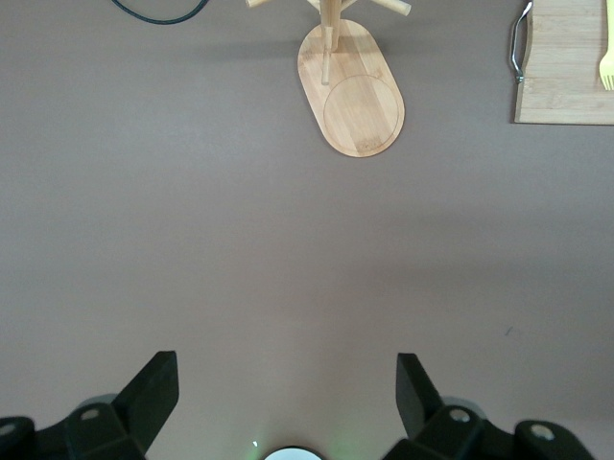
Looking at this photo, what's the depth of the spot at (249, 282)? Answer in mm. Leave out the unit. 664
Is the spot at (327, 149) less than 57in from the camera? yes
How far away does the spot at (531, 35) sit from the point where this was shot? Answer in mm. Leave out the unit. 561
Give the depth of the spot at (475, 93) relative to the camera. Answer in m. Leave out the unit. 0.593
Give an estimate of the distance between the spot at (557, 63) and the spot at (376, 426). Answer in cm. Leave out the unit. 69.3
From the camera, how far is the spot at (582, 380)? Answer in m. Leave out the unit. 0.672
